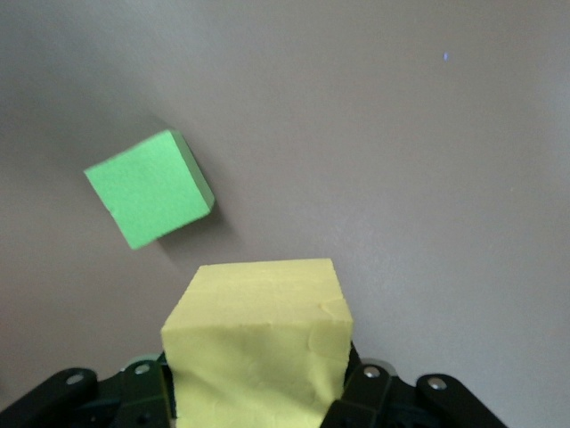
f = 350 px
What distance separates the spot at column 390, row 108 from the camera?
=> around 298 millimeters
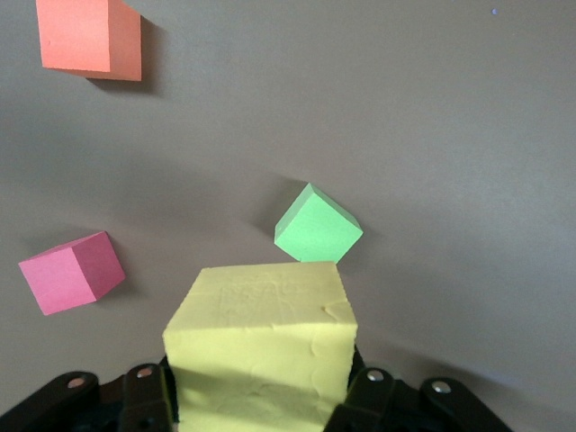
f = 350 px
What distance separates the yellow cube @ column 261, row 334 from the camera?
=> around 112 millimeters
